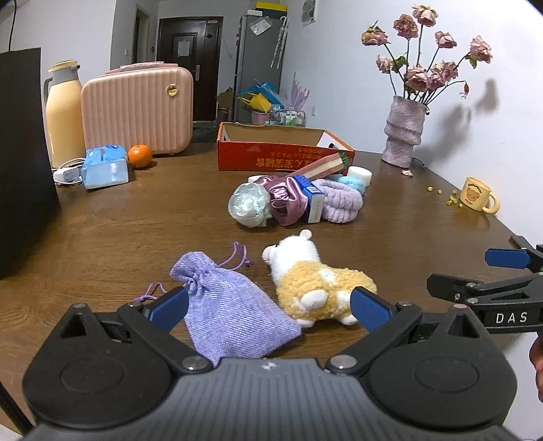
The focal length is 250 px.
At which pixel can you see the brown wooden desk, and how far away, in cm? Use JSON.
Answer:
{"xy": [136, 231], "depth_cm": 34.5}

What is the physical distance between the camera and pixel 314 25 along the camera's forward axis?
1.72 m

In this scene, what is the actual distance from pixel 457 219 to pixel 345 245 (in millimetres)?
371

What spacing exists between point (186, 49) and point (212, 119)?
1514mm

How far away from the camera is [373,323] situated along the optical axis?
0.11 m

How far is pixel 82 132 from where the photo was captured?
1.710 feet

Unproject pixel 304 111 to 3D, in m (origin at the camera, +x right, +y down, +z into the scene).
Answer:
(0.315, -1.053, 2.142)

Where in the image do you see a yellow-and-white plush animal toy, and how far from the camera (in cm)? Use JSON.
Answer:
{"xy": [316, 282], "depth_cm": 22.1}

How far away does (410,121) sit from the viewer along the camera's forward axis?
2.211 feet

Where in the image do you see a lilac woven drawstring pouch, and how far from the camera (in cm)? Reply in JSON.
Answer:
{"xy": [227, 305], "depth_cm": 20.8}

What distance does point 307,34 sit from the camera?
1892 mm

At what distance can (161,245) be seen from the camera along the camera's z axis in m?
0.33

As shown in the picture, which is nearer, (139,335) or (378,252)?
(139,335)

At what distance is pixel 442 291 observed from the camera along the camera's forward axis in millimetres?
154

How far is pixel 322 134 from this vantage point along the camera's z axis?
761 millimetres

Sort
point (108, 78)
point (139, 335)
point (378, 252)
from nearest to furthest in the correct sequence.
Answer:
1. point (139, 335)
2. point (378, 252)
3. point (108, 78)

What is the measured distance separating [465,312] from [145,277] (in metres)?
0.30

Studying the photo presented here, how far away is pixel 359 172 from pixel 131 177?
0.52 m

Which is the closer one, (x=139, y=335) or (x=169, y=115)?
(x=139, y=335)

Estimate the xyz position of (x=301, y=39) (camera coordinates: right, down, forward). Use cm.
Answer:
(31.2, -187.8, 202.9)
